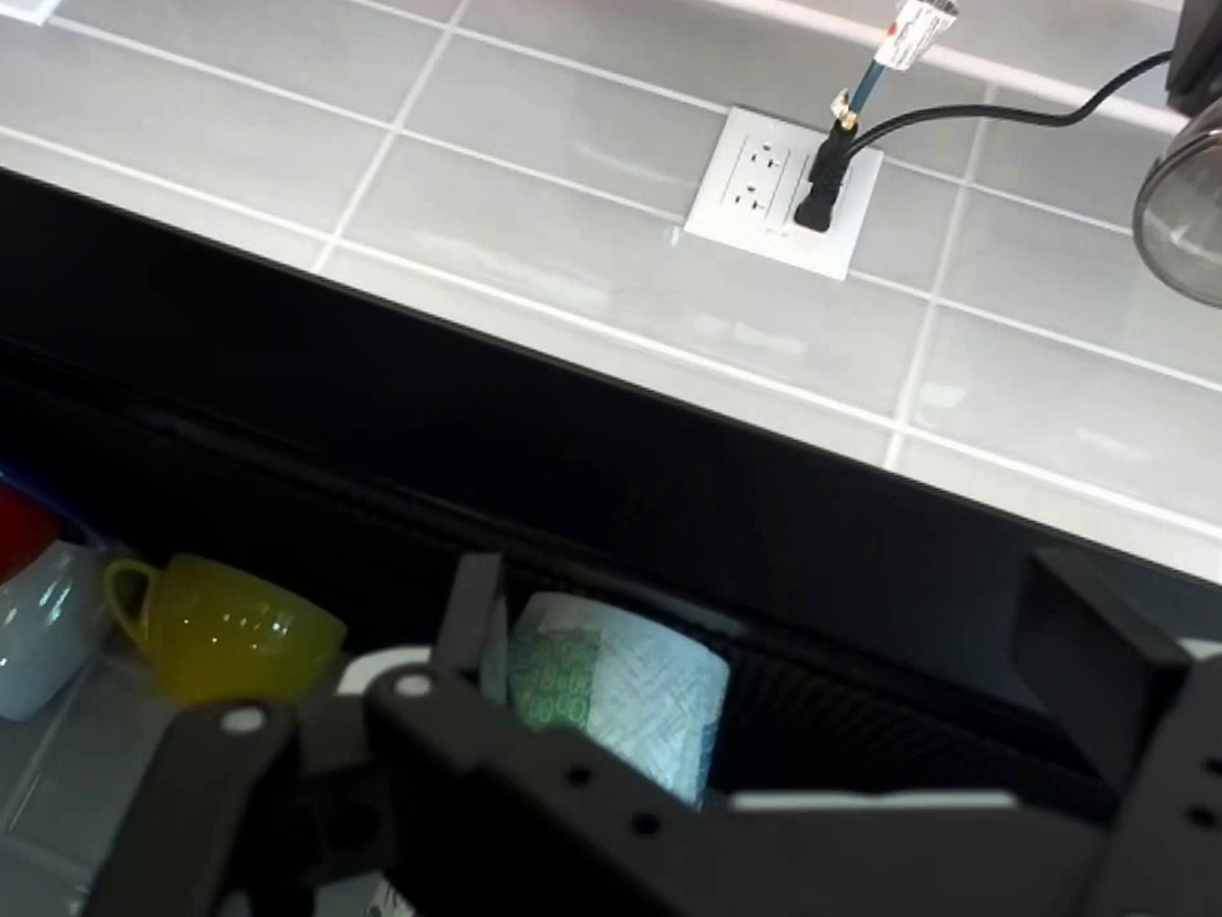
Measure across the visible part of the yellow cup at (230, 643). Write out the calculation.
Real size ≈ 11.1 cm
Opposite edges: (105, 589), (313, 680)
Size in the image = √((313 − 105)² + (680 − 589)²) = 227 px
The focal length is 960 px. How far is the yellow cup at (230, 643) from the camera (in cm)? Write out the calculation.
Distance from the camera = focal length × real size ÷ size in the image = 960 × 11.1 ÷ 227 = 46.9 cm
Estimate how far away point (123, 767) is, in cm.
54.0
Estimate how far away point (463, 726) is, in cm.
10.6
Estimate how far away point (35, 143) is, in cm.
68.5
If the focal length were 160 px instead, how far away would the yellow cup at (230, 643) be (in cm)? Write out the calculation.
Distance from the camera = focal length × real size ÷ size in the image = 160 × 11.1 ÷ 227 = 7.8 cm
